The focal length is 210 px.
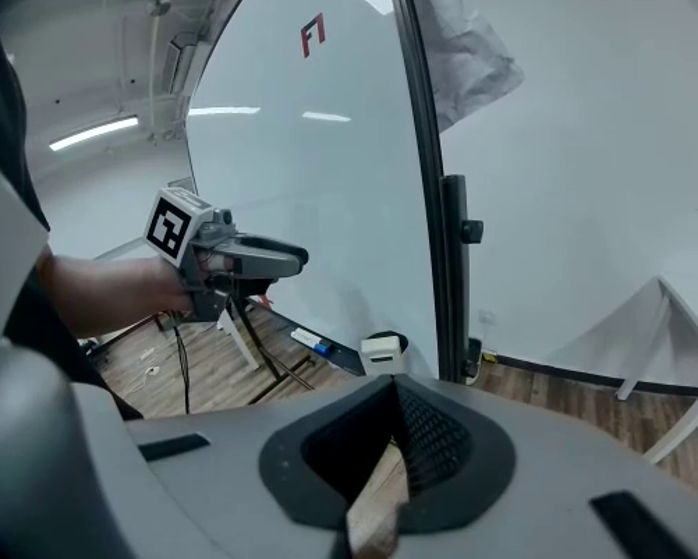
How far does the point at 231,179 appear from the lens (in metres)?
0.56

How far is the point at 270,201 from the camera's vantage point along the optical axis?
0.44 m

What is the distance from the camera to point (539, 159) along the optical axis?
588 mm

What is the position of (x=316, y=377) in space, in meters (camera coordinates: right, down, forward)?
(-0.258, 0.734, 1.531)

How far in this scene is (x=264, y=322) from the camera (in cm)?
243.9

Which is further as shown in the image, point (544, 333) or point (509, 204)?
point (544, 333)

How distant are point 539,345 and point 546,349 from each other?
2.13 inches

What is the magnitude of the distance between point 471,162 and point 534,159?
0.29m

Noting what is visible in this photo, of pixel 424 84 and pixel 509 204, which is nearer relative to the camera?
pixel 424 84

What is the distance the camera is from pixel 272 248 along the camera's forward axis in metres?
0.30

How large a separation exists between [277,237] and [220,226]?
0.23 m

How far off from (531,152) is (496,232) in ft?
1.34

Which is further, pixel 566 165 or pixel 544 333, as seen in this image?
pixel 544 333

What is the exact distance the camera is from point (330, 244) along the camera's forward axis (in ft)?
1.16

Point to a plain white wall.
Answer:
[609,134]

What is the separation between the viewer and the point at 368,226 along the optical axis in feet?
0.92

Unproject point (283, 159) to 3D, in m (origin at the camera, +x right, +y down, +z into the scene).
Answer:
(-0.124, -0.213, 0.350)

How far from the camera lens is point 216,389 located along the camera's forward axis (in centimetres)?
162.9
